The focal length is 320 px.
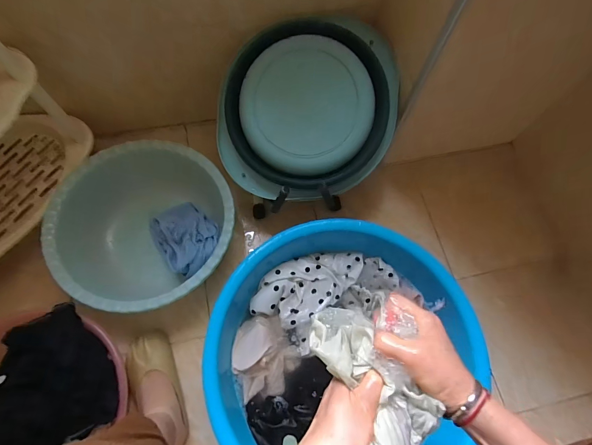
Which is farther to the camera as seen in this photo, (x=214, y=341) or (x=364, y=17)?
(x=364, y=17)

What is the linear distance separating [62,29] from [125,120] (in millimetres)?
247

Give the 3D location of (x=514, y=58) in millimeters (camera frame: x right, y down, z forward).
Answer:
(424, -318, 622)

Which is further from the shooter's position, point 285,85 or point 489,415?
point 285,85

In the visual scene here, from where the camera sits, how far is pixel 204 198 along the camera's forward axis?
820mm

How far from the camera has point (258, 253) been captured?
62.4 centimetres

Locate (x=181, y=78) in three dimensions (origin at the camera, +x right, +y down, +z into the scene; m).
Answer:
(-0.281, -0.352, 0.788)

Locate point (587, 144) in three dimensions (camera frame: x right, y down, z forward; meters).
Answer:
(0.675, -0.181, 0.741)

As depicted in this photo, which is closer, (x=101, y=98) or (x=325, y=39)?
(x=325, y=39)

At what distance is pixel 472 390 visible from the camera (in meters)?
0.293

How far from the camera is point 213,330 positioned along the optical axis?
56.8 centimetres

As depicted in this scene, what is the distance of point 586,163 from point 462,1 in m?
0.546

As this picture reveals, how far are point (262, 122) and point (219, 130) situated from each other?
0.335ft

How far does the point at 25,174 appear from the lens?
0.742 m

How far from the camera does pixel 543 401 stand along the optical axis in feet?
2.277

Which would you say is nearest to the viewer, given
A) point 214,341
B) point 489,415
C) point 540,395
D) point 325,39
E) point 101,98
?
point 489,415

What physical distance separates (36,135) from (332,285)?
775 millimetres

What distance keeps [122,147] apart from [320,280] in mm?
528

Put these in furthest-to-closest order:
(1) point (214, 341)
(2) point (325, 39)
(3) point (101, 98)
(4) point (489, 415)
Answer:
(3) point (101, 98), (2) point (325, 39), (1) point (214, 341), (4) point (489, 415)

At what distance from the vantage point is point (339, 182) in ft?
2.172

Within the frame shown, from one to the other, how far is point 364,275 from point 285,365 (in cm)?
24.5

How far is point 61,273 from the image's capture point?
0.623m

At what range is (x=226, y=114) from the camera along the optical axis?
663 mm
